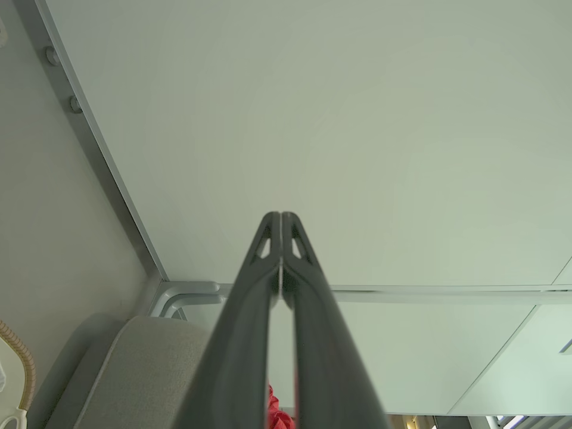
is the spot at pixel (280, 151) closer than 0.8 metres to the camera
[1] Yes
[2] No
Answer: [1] Yes
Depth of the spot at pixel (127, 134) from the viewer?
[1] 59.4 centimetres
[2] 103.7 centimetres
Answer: [1] 59.4 centimetres
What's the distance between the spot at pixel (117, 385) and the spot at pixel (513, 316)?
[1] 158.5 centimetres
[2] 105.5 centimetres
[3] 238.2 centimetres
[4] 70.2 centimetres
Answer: [2] 105.5 centimetres
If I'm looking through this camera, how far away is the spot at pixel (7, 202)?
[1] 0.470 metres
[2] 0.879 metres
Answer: [1] 0.470 metres
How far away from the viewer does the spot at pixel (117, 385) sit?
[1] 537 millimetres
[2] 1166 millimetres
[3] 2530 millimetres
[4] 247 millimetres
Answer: [1] 537 millimetres
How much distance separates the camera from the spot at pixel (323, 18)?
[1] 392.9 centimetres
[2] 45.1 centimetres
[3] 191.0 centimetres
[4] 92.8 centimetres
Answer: [2] 45.1 centimetres
